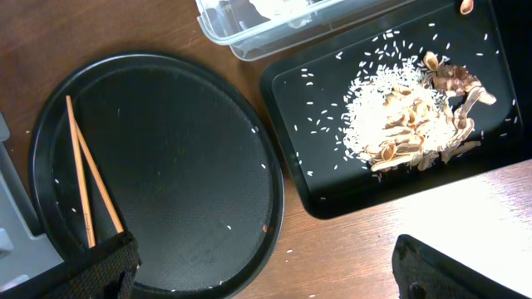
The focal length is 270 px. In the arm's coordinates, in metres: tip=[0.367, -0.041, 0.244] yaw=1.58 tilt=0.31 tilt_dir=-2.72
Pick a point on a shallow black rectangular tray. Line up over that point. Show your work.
Shallow black rectangular tray: pixel (342, 190)
Where the gripper would land: (290, 149)
Error right in the picture ≈ 0.067 m
Error up in the picture ≈ -0.052 m
Picture right, in the arm's axes = (cos(yaw), sin(yaw)) = (cos(1.58), sin(1.58)) = (-0.009, 1.000)
Picture up, in the arm's axes = (-sin(yaw), cos(yaw)) = (-1.000, -0.009)
Move = error right × picture right + error up × picture up = 0.067 × (-0.009, 1.000) + (-0.052) × (-1.000, -0.009) = (0.051, 0.067) m
New position = tip + move = (0.367, -0.041) + (0.051, 0.067) = (0.418, 0.026) m
Distance to move = √(0.051² + 0.067²) = 0.084 m
Lined up already (within 0.02 m)? 0.084 ≥ 0.02, so no
